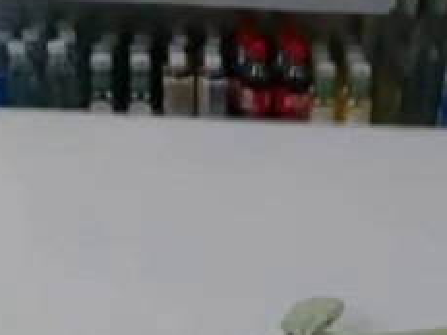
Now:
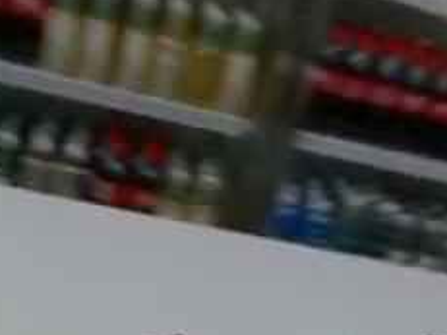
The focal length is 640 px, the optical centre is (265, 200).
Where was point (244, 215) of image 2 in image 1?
[403, 104]
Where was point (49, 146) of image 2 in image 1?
[183, 61]
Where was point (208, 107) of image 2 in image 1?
out of view
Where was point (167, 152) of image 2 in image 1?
[309, 45]
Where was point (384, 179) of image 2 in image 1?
out of view
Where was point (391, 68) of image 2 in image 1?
out of view
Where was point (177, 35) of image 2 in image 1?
out of view
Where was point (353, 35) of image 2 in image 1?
out of view
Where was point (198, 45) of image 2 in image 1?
out of view
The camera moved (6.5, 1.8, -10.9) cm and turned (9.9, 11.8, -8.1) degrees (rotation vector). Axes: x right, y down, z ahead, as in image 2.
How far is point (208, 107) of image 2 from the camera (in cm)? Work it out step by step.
In image 1: out of view, so can't triangulate
Depth by eye: about 136.4 cm
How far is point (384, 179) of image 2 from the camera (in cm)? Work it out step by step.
In image 1: out of view, so can't triangulate
Depth by eye: about 173.2 cm
